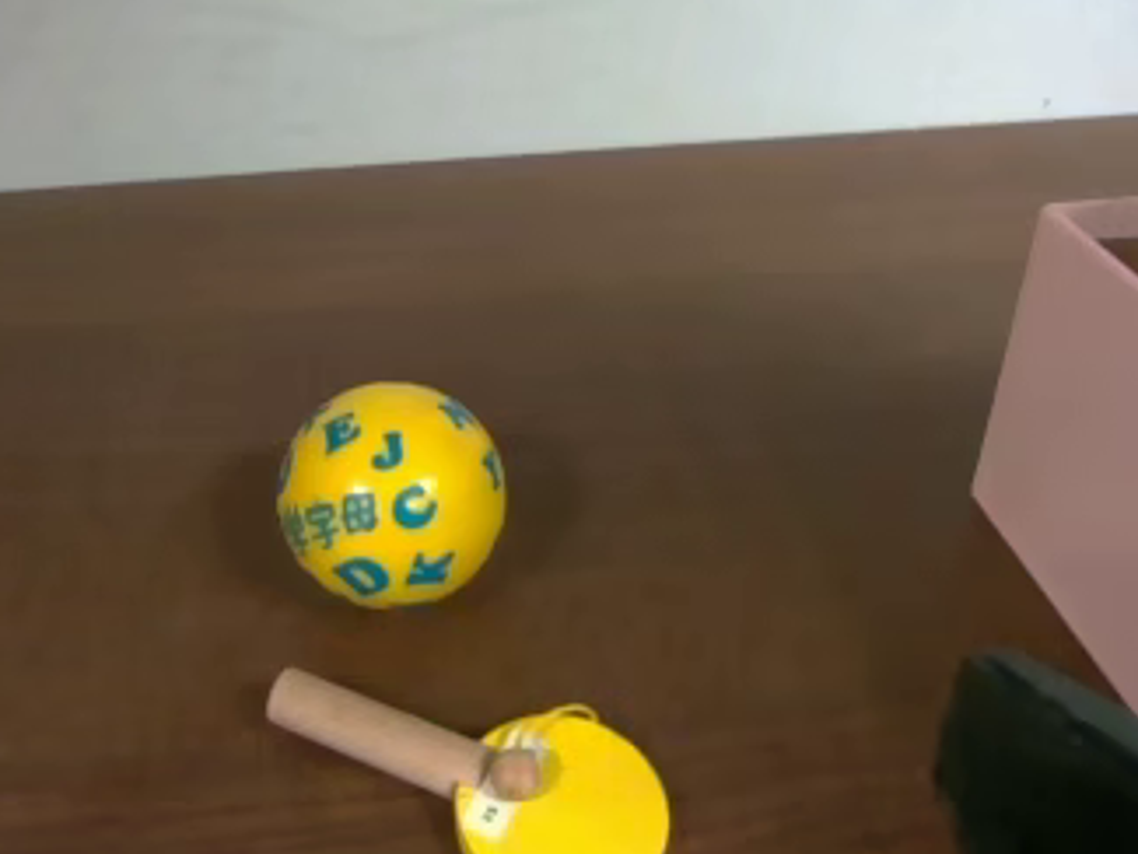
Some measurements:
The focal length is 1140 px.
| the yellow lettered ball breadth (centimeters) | 6.1 |
